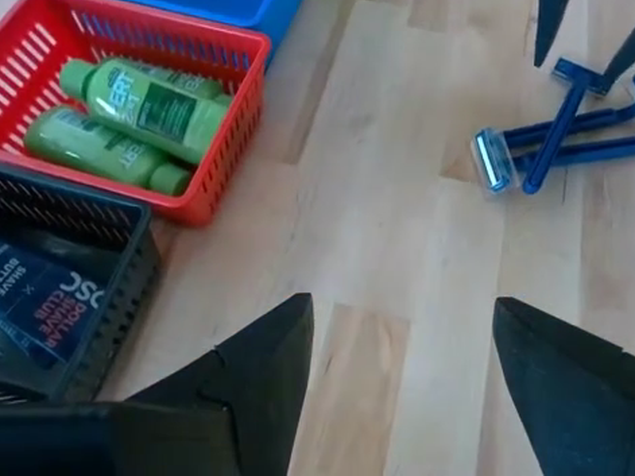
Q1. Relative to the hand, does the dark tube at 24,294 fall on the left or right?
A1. left

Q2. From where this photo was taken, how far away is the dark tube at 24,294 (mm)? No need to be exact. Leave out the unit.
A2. 211

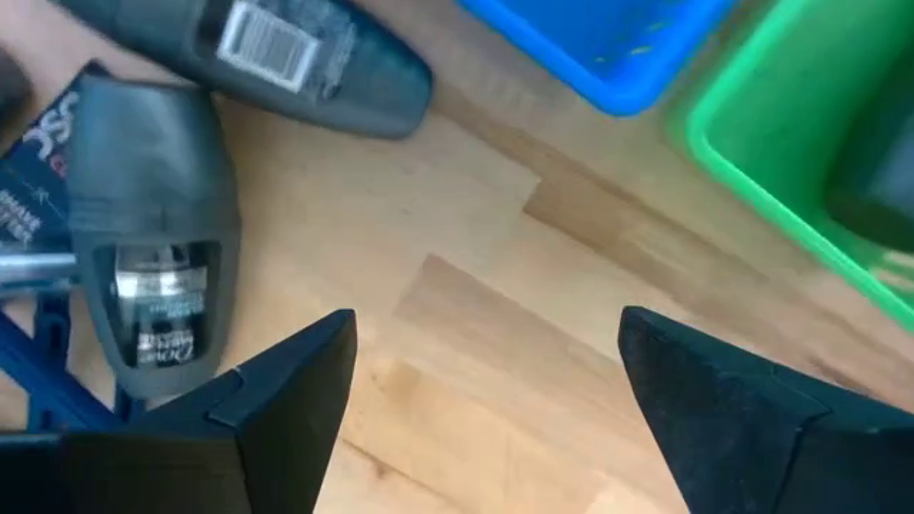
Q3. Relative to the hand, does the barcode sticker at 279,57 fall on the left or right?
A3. left

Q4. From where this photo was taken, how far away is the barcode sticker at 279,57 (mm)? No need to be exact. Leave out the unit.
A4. 129

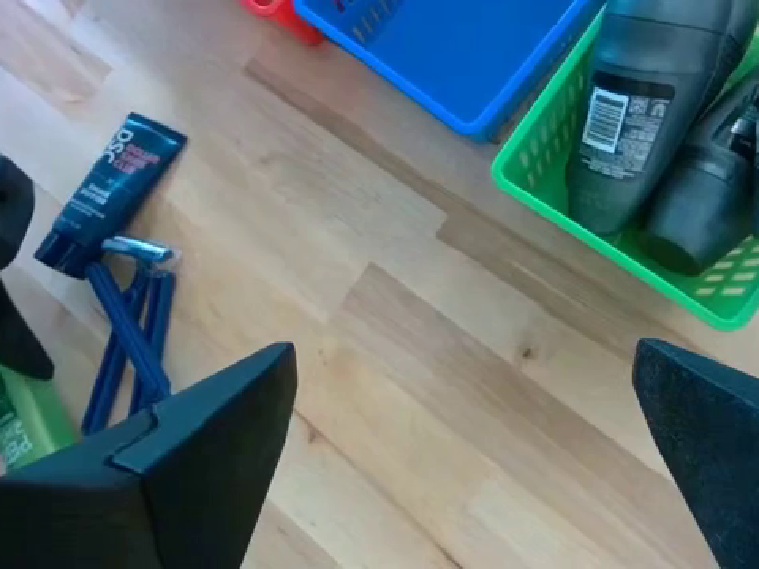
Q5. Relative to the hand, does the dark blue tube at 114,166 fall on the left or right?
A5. left

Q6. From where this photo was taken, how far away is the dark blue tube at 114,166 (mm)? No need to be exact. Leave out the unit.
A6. 300

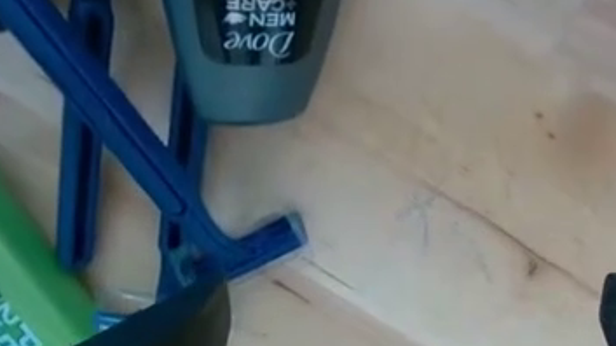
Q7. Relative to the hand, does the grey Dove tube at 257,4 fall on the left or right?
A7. left

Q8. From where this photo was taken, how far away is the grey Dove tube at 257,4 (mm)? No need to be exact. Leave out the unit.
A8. 122

